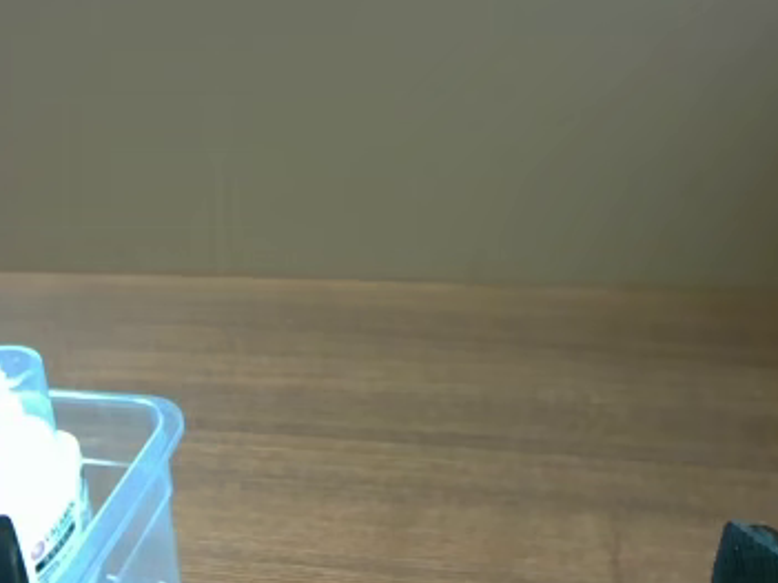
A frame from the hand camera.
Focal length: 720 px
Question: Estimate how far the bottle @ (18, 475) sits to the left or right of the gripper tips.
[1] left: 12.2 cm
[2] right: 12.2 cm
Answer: [1]

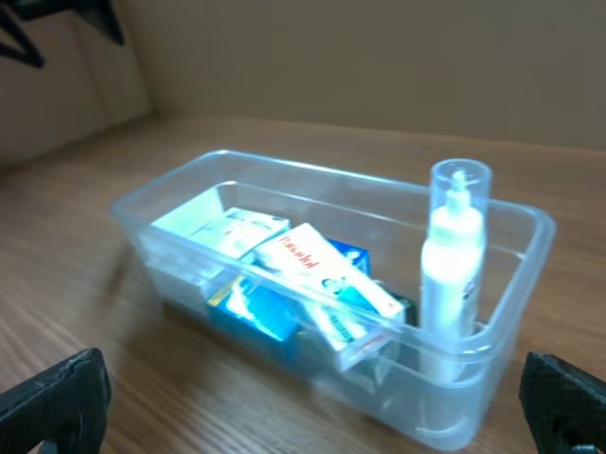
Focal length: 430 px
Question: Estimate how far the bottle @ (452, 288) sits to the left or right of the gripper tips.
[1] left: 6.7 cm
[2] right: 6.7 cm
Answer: [2]

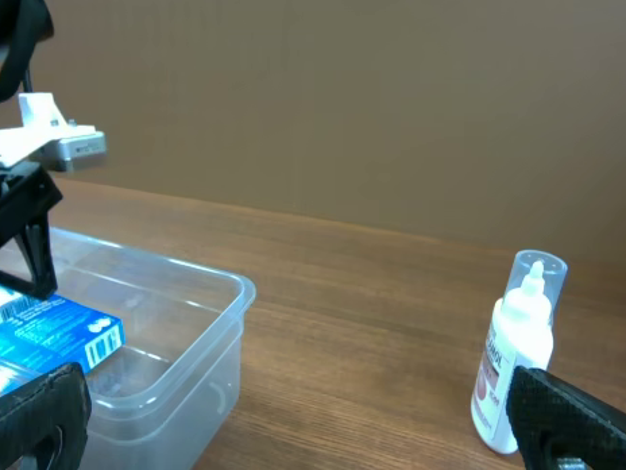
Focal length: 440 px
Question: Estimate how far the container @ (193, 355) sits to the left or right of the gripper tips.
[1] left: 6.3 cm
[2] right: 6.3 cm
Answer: [1]

